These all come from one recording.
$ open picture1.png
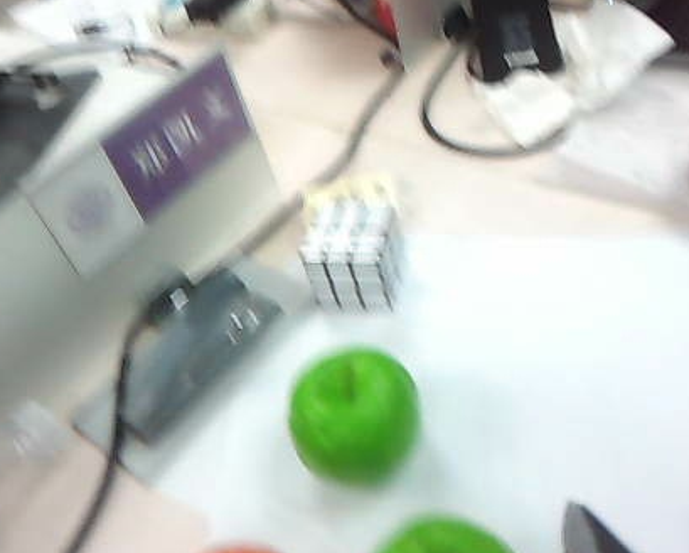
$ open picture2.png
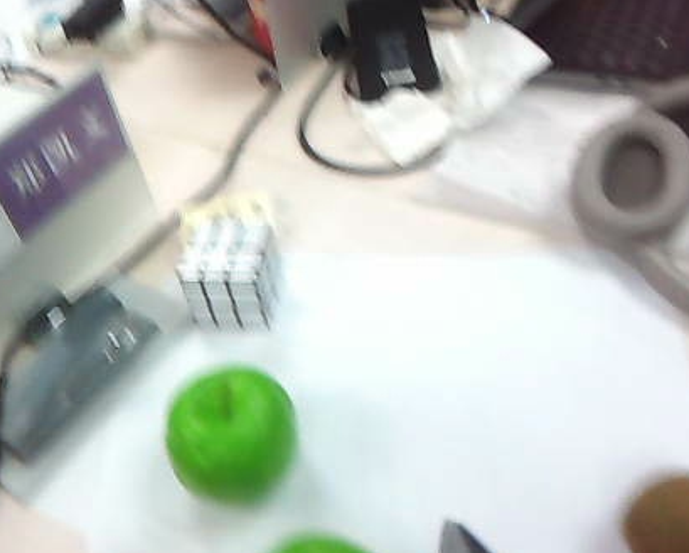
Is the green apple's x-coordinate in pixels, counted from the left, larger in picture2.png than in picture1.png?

no

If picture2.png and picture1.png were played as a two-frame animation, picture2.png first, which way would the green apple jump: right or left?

right

